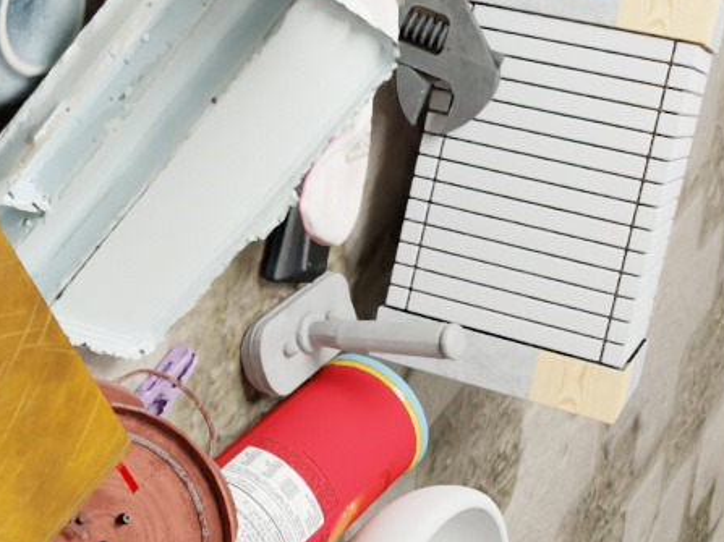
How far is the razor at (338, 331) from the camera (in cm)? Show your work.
Opposite edges: (243, 377), (463, 329)
Real size parallel to the image plane ≈ 12.5 cm
Size in pixels = √((463 - 243)² + (377 - 329)²) = 225 px
Focal length ≈ 1490 px
Depth = focal length · real size / size in pixels = 1490 · 12.5 / 225 = 82.8 cm
